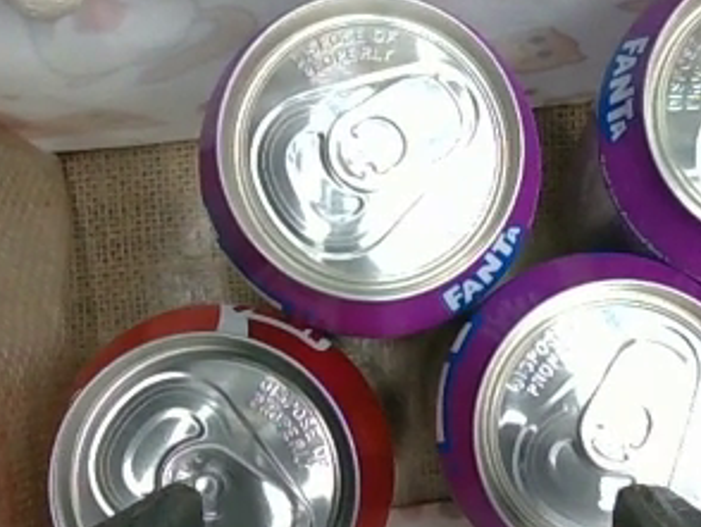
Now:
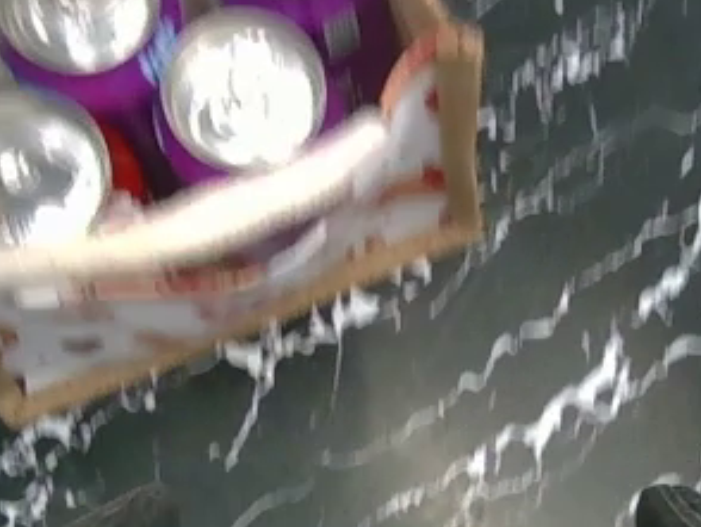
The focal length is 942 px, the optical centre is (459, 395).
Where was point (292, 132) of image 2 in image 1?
hidden
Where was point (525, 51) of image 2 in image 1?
out of view
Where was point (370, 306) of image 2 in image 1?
out of view
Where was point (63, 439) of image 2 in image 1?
out of view
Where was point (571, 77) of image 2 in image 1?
out of view
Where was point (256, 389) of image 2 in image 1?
out of view
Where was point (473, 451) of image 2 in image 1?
out of view
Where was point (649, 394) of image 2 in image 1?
out of view
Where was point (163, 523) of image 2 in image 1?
on the gripper
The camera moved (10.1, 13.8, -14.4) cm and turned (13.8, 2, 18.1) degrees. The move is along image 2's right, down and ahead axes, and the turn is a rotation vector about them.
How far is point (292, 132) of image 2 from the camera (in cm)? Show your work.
Match in image 1: hidden, so can't triangulate
Estimated depth ~ 30.9 cm
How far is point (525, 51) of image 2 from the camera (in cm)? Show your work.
Match in image 1: out of view, so can't triangulate
Estimated depth ~ 45.0 cm
